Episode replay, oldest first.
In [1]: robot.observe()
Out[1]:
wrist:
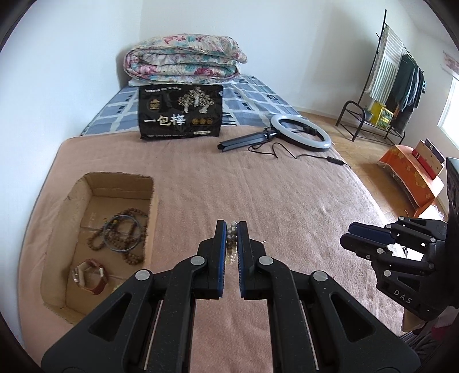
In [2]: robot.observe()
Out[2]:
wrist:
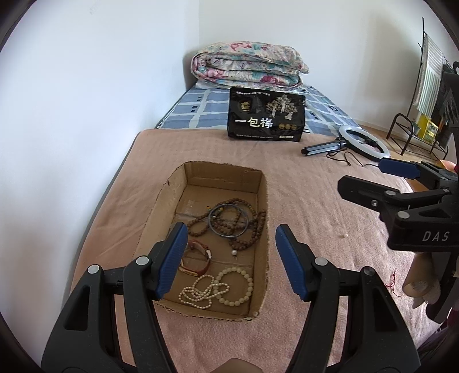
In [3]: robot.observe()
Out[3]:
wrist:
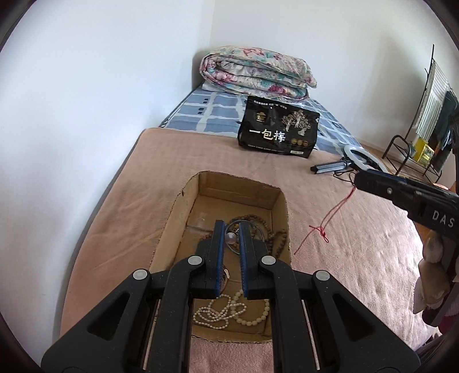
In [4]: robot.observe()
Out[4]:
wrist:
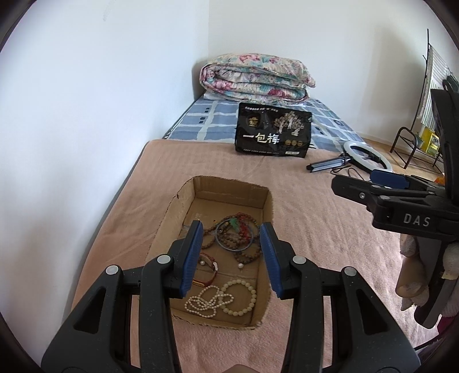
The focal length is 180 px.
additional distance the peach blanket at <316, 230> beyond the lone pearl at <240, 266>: 0.066 metres
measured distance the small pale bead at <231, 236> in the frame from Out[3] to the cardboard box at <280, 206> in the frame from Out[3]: 0.101 metres
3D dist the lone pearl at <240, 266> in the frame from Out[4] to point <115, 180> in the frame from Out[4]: 0.366 metres
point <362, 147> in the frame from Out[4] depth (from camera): 0.647 metres
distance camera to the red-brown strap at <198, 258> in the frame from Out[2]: 0.258 metres
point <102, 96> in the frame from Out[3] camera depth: 0.266 metres
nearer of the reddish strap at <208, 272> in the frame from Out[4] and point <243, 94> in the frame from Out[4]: the reddish strap at <208, 272> in the frame from Out[4]
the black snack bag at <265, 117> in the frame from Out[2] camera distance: 0.487 metres
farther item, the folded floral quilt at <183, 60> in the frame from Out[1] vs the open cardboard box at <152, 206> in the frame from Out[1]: the folded floral quilt
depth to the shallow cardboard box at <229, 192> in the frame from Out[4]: 0.366 metres
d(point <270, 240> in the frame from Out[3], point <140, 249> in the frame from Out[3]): 0.221 metres
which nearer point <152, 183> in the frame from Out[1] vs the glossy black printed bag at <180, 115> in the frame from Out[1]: point <152, 183> in the frame from Out[1]
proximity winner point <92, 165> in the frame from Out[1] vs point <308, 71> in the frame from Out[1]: point <92, 165> in the frame from Out[1]
